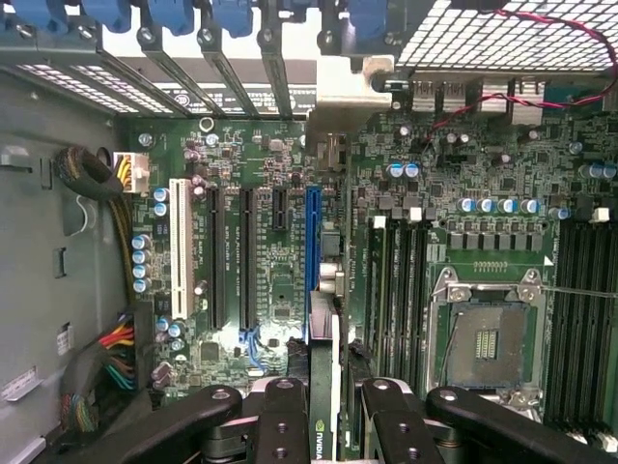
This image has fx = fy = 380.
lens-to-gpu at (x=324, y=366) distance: 131 mm
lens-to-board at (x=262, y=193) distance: 240 mm
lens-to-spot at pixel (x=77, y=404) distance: 181 mm
